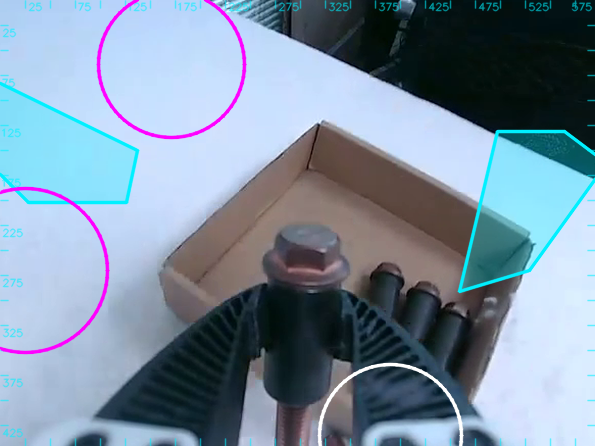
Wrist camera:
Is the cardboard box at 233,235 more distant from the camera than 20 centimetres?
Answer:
Yes
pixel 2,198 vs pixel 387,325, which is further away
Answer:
pixel 2,198
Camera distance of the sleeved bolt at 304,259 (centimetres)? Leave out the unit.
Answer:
11.2
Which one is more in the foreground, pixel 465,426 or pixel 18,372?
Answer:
pixel 465,426
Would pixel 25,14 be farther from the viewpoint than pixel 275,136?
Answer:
Yes
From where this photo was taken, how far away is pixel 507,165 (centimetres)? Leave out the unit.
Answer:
37.9
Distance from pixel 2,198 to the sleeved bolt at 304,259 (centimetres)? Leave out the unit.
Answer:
26.4
